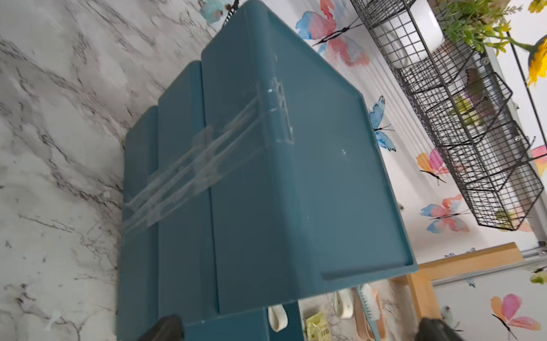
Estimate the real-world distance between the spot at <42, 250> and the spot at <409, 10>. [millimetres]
432
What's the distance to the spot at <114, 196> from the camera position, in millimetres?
315
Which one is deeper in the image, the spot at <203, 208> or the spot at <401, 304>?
spot at <401, 304>
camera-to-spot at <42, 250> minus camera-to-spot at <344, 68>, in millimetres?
-314
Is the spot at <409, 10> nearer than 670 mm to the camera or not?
Yes.
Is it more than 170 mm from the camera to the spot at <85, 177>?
Yes.
